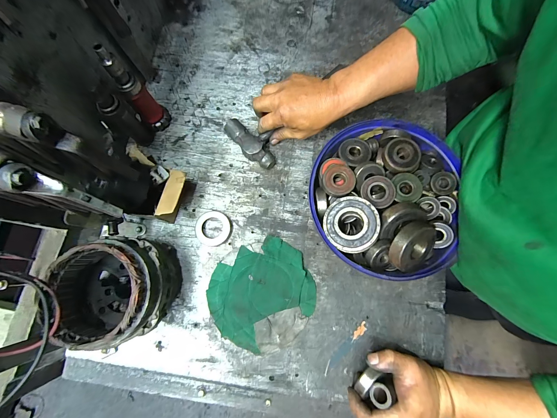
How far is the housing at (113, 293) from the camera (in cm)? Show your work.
Opposite edges: (45, 280), (182, 280)
True size ≈ 19.0 cm
Size in pixels = 182 - 45 = 137 px
Focal length ≈ 240 px
Depth = focal length × true size / size in pixels = 240 × 19.0 / 137 = 33.3 cm
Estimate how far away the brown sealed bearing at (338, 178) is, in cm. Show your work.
Opposite edges: (321, 180), (355, 180)
True size ≈ 4.9 cm
Size in pixels = 355 - 321 = 34 px
Depth = focal length × true size / size in pixels = 240 × 4.9 / 34 = 34.6 cm
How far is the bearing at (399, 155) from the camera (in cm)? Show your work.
Opposite edges: (382, 156), (421, 156)
True size ≈ 5.7 cm
Size in pixels = 421 - 382 = 39 px
Depth = focal length × true size / size in pixels = 240 × 5.7 / 39 = 35.1 cm
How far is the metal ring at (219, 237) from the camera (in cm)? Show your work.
Opposite edges: (194, 228), (232, 228)
True size ≈ 6.4 cm
Size in pixels = 232 - 194 = 38 px
Depth = focal length × true size / size in pixels = 240 × 6.4 / 38 = 40.4 cm
